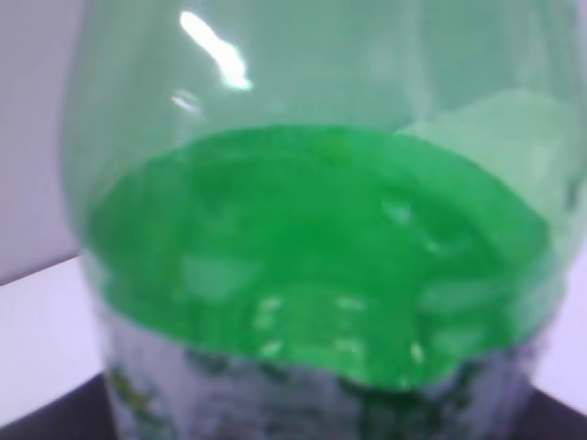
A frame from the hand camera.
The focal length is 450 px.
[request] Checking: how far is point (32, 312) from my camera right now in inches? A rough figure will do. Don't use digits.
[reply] nine inches
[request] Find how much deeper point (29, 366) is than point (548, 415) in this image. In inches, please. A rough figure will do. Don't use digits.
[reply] five inches
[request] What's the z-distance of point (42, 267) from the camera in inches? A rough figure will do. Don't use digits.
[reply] eleven inches
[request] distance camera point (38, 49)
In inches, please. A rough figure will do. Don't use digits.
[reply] ten inches
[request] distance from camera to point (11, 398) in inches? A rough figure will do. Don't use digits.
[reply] seven inches
